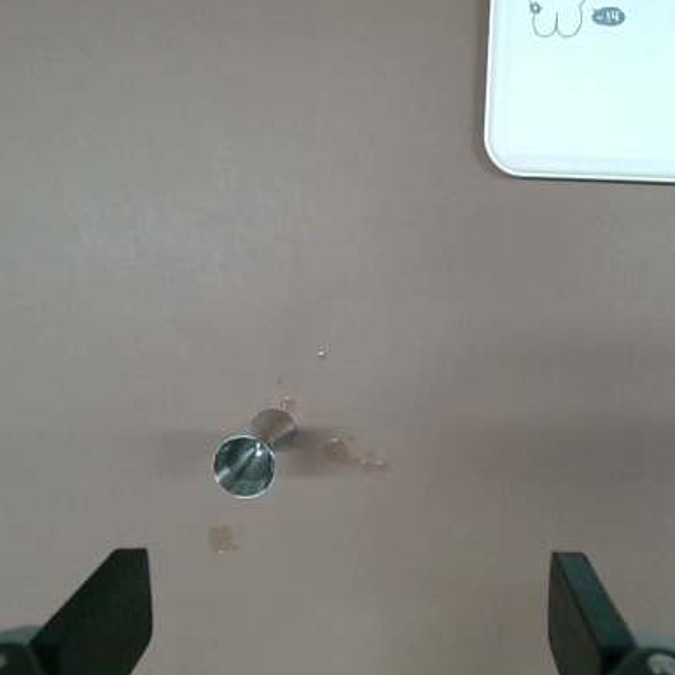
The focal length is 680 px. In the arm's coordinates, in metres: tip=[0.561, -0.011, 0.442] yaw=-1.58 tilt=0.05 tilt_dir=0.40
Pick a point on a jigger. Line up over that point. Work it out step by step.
Jigger: at (243, 459)
Going straight down, the gripper lands at: (392, 384)
Error right in the image ≈ -0.111 m
Error up in the image ≈ -0.043 m
Image right, in the arm's axes = (cos(yaw), sin(yaw)) = (cos(-1.58), sin(-1.58)) = (-0.009, -1.000)
Image up, in the arm's axes = (-sin(yaw), cos(yaw)) = (1.000, -0.009)
Move = error right × image right + error up × image up = -0.111 × (-0.009, -1.000) + (-0.043) × (1.000, -0.009) = (-0.042, 0.111) m
New position = tip + move = (0.561, -0.011) + (-0.042, 0.111) = (0.519, 0.100) m
Length of the move = √((-0.042)² + 0.111²) = 0.119 m
Lined up already (within 0.02 m)? 0.119 ≥ 0.02, so no
